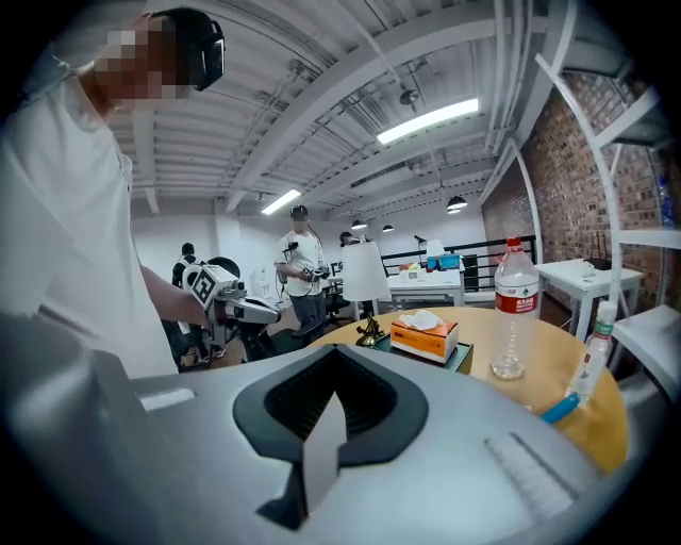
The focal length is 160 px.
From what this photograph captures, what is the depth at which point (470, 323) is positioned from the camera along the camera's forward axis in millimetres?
470

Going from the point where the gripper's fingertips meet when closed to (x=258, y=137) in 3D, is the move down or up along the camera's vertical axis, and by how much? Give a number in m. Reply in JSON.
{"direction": "up", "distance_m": 1.721}

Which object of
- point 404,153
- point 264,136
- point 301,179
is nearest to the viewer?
point 264,136

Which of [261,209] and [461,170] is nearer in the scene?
[461,170]

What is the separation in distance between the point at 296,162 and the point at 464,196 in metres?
4.020

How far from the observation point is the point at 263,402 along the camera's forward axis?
0.047 m

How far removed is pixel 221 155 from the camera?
167.6 cm

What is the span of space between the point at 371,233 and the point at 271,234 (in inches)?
106.70

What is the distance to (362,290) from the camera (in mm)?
447

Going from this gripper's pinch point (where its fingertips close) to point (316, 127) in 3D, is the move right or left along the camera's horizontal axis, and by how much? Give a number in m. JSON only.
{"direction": "left", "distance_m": 0.277}

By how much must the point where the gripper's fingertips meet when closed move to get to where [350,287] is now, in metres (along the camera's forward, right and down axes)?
(0.361, 0.040, 0.004)

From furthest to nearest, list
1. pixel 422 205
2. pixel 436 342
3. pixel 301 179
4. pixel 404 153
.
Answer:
pixel 422 205 > pixel 301 179 > pixel 404 153 > pixel 436 342

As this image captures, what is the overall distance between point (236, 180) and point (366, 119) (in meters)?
2.118

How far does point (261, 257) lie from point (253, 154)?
2066 millimetres

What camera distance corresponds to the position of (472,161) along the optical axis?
2244mm

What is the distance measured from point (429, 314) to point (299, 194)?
8.384ft

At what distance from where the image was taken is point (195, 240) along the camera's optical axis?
236.2 centimetres

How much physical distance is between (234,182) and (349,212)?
2.735 meters

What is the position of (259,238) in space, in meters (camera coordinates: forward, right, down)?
(3.287, -1.762, -0.648)

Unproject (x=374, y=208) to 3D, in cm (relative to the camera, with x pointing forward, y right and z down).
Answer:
(426.4, 96.3, -168.1)

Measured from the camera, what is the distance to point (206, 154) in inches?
60.68

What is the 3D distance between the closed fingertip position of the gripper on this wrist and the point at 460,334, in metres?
0.536

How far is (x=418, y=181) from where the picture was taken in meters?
2.937

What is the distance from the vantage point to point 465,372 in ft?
0.860

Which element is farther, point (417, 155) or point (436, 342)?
point (417, 155)

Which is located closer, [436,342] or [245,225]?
[436,342]

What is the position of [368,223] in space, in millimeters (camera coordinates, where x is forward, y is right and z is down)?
(4545, 853, -1326)
